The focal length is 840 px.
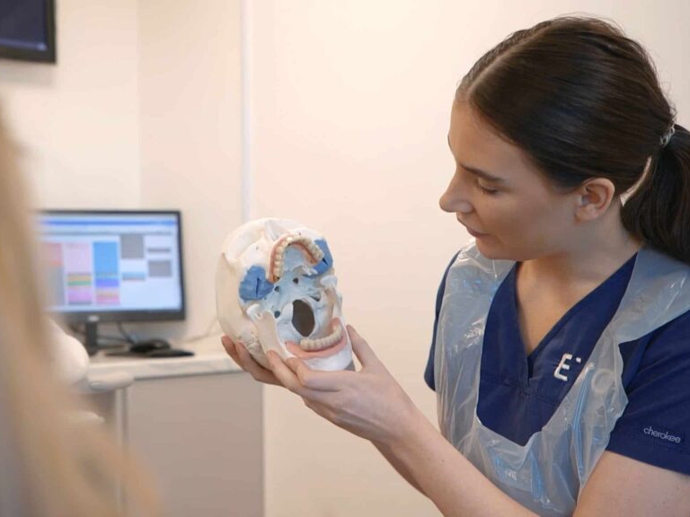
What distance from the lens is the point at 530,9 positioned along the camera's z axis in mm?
2205

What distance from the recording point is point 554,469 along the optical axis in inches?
53.2

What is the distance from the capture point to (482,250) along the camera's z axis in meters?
1.46

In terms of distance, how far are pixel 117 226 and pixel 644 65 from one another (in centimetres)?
219

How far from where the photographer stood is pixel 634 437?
4.09ft

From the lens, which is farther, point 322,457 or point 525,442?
point 322,457

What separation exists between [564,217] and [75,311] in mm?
2151

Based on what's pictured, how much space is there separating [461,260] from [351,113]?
111 cm

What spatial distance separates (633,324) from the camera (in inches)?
53.1

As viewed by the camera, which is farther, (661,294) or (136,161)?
(136,161)

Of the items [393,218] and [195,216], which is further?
[195,216]

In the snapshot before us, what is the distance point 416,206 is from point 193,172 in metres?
1.07

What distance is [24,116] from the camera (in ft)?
10.2

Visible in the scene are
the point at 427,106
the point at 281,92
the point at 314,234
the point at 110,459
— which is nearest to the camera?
the point at 110,459

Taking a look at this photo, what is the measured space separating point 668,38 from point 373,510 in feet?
5.36

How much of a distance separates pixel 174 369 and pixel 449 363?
58.6 inches

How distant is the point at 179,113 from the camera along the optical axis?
322cm

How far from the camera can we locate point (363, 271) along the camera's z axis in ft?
8.87

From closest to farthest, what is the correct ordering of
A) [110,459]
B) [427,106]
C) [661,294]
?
[110,459] < [661,294] < [427,106]

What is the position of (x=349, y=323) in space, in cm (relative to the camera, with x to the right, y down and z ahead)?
(2, 21, 276)

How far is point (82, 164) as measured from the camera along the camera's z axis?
129 inches

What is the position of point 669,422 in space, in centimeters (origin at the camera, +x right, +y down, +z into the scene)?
(47, 24, 123)

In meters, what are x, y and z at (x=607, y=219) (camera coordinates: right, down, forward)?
(0.44, -0.07, 1.42)
